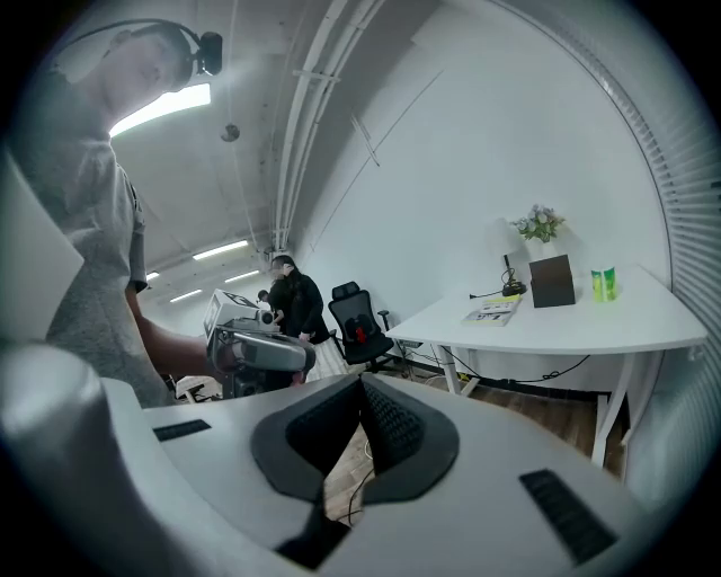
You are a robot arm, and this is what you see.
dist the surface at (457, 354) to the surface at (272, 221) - 4.18 meters
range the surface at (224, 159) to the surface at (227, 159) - 0.04 meters
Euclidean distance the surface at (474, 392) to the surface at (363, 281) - 1.62 meters
